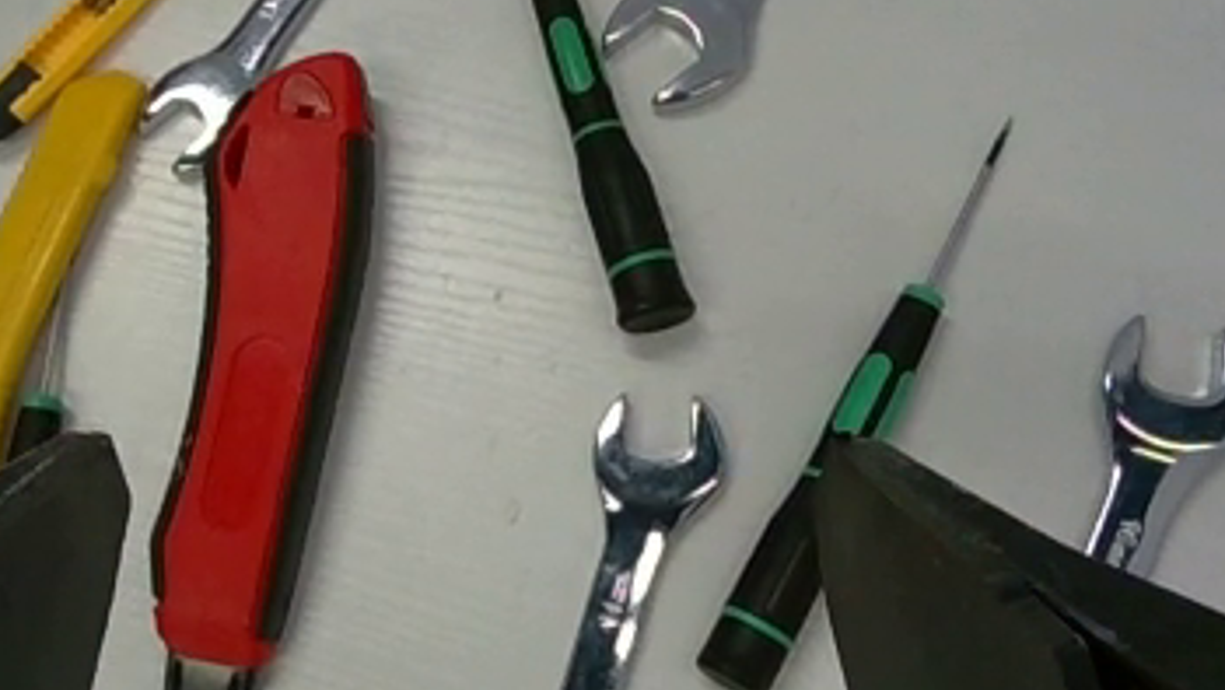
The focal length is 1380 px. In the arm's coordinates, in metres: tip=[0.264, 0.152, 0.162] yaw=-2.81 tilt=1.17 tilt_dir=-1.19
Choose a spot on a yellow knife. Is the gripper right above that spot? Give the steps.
Yellow knife: pixel (19, 299)
Where the gripper would land: (557, 593)
Offset right in the image ≈ -0.124 m
Offset up in the image ≈ 0.068 m
Image right, in the arm's axes = (cos(yaw), sin(yaw)) = (cos(-2.81), sin(-2.81)) = (-0.946, -0.326)
Image up, in the arm's axes = (-sin(yaw), cos(yaw)) = (0.326, -0.946)
Move = offset right × image right + offset up × image up = -0.124 × (-0.946, -0.326) + 0.068 × (0.326, -0.946) = (0.139, -0.024) m
Goal = tip + move = (0.264, 0.152) + (0.139, -0.024) = (0.403, 0.128) m
Length of the move = √(0.139² + (-0.024)²) = 0.141 m
Lined up (within 0.02 m)? 0.141 ≥ 0.02, so no
